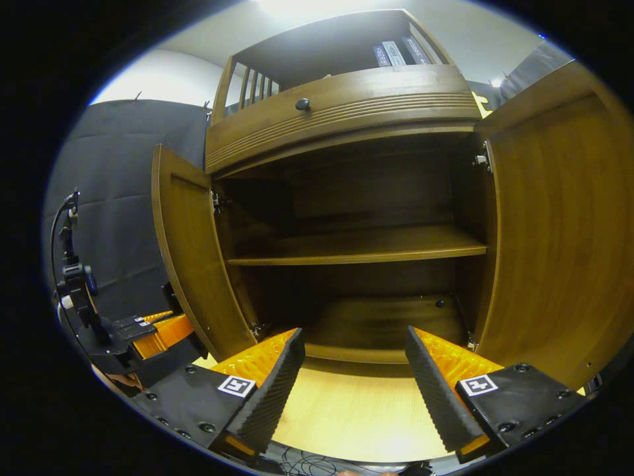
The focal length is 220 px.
[INFO] camera depth of point <199, 230>: 42.2 centimetres.
[INFO] camera depth of point <276, 235>: 69.1 centimetres.
[INFO] camera depth of point <426, 289>: 66.7 centimetres.
[INFO] camera depth of point <426, 270>: 65.3 centimetres.
